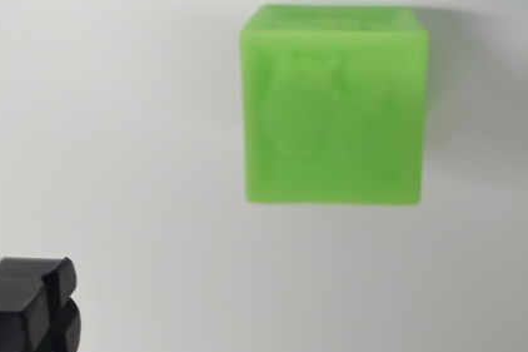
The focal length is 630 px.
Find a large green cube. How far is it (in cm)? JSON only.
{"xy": [333, 75], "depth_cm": 18.5}
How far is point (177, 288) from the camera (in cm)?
26.3
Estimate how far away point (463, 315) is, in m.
0.266
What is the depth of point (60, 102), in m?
0.241
